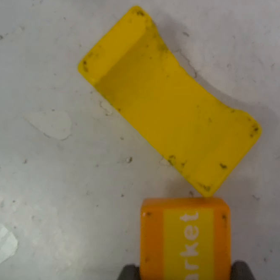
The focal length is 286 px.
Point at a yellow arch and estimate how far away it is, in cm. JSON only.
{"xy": [167, 103], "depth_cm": 10.6}
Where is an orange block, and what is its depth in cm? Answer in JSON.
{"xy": [184, 265], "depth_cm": 8.6}
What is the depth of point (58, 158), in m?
0.114
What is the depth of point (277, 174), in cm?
12.2
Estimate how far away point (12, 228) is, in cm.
11.0
